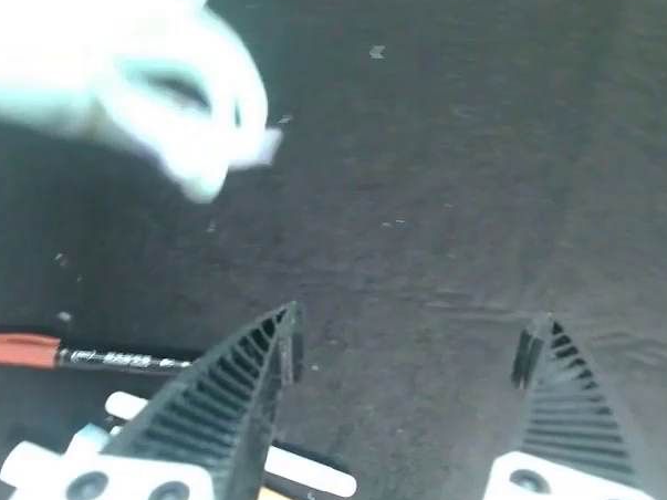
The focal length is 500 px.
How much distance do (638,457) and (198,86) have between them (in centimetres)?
27.2

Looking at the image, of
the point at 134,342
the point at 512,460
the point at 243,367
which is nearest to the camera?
the point at 512,460

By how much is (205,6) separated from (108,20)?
5.6 centimetres

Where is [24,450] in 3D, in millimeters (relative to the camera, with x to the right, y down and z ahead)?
(-175, 114, 283)

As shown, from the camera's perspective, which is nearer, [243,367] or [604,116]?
[243,367]

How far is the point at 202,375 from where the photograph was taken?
10.4 centimetres

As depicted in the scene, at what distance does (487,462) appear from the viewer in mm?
284

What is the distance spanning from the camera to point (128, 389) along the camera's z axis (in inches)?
11.16

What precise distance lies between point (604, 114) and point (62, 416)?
0.35 meters

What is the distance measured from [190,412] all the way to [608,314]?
264mm

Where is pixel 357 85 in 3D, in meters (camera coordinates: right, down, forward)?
(0.014, -0.094, 0.286)

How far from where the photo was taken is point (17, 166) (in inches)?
11.24

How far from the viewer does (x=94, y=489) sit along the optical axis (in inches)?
2.96

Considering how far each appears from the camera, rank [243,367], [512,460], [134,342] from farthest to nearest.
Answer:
1. [134,342]
2. [243,367]
3. [512,460]

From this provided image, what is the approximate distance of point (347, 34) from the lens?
28.6 cm

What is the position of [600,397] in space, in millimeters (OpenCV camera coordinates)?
(48, 27, 93)

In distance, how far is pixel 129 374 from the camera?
0.28 metres

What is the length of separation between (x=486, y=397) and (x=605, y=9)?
0.23 meters

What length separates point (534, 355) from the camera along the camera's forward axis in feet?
0.36

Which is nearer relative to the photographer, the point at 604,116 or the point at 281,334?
the point at 281,334

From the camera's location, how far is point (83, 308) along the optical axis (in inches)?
11.15

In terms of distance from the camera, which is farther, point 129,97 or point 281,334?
point 129,97

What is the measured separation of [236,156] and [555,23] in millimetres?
197
